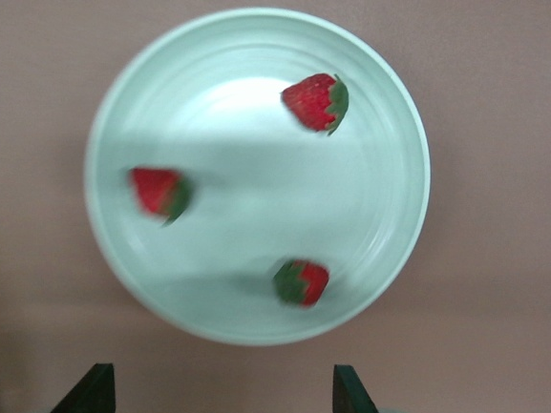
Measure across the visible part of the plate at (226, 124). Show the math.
True size ≈ 19.7 cm
Edge pixels: (85, 176), (430, 176)
Size in pixels = 430 - 85 = 345 px
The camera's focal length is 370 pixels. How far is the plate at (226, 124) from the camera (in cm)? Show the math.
Distance from the camera = focal length × true size / size in pixels = 370 × 19.7 / 345 = 21.1 cm
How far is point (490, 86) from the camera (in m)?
0.22
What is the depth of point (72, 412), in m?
0.12
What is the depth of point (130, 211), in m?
0.23
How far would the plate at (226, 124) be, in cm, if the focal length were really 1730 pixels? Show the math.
Distance from the camera = focal length × true size / size in pixels = 1730 × 19.7 / 345 = 98.8 cm
